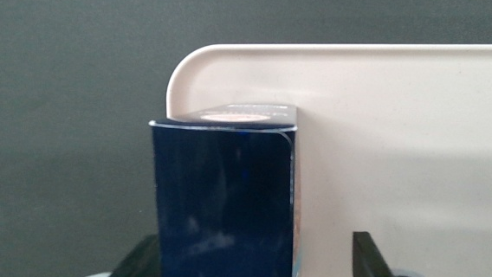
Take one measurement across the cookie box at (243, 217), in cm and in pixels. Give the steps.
True size: about 4.0 cm
Edge pixels: (158, 217), (294, 217)
Size in the image = 294 - 158 = 136 px
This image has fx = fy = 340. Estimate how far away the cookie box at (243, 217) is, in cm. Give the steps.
Distance = focal length * true size / size in the image = 340 * 4.0 / 136 = 10.0 cm
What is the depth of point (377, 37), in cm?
20.8
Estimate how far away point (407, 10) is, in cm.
20.5
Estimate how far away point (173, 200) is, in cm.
9.7
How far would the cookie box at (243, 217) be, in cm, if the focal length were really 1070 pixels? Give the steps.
Distance = focal length * true size / size in the image = 1070 * 4.0 / 136 = 31.5 cm
